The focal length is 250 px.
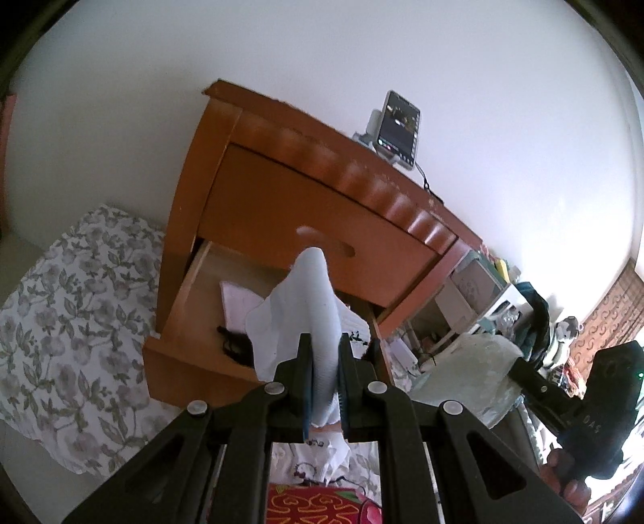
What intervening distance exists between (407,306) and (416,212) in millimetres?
201

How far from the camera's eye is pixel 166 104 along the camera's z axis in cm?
45.6

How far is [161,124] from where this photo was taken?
49.0 centimetres

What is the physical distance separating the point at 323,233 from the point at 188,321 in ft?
0.79

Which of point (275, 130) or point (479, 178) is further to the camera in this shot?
point (479, 178)

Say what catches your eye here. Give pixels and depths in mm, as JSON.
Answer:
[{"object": "plain pale-blue underwear", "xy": [318, 306], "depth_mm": 102}, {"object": "drawer", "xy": [181, 298], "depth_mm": 283}]

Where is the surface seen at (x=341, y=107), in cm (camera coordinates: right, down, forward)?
(5.5, -44.1, 53.6)

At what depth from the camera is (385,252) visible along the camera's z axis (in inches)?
15.22

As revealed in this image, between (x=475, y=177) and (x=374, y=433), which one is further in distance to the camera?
(x=475, y=177)

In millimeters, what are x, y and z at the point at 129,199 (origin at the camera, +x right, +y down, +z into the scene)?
(-627, -253, 601)

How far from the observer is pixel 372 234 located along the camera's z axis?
36.2 cm

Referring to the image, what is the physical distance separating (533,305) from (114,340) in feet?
4.54

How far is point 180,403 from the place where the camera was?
263 mm

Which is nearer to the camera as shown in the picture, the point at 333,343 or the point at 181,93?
the point at 333,343

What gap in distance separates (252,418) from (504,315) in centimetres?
98.0

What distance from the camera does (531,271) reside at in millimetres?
987

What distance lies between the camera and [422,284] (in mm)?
430

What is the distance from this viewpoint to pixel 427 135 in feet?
1.93
